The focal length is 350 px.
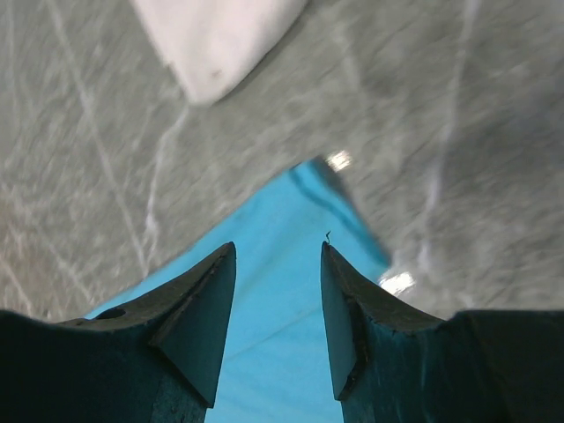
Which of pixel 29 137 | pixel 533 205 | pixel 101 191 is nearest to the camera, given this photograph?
pixel 533 205

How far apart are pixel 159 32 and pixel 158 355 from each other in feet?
0.679

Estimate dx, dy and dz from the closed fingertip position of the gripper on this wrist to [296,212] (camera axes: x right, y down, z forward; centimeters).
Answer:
(1.0, -1.6, 7.5)

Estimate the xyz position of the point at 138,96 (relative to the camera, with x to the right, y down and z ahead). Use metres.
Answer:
(-0.116, -0.087, 0.265)

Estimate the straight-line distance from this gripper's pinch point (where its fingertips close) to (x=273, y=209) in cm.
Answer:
8.2

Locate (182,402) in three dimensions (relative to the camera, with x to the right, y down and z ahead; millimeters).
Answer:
(-25, 45, 81)

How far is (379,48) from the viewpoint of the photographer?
0.604 feet

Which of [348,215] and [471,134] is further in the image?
[348,215]

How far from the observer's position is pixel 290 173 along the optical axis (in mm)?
219

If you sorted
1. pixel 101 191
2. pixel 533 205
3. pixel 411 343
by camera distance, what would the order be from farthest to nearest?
pixel 101 191
pixel 533 205
pixel 411 343

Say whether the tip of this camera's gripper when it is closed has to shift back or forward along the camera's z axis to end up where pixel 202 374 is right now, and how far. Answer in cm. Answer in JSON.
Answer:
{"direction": "back", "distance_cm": 5.3}

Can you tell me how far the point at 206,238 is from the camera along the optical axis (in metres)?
0.267

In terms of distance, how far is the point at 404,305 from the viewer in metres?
0.084

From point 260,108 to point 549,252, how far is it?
180 millimetres

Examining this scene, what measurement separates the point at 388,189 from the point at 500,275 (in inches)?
2.97

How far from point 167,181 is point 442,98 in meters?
0.203

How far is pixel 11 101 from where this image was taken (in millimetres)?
338

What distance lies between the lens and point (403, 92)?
0.605 feet

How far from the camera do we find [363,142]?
0.200 meters

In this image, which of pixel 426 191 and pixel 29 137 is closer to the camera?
pixel 426 191

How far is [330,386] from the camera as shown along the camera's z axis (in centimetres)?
25.2

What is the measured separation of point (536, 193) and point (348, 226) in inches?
3.87

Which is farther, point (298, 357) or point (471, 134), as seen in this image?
point (298, 357)

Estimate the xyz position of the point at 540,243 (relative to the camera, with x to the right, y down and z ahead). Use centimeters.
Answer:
(12.7, 1.7, 17.3)

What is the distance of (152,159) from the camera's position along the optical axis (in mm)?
275

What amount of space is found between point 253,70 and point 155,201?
13.6 cm

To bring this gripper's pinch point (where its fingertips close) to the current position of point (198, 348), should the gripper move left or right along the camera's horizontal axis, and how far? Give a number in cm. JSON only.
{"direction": "left", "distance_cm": 1.9}
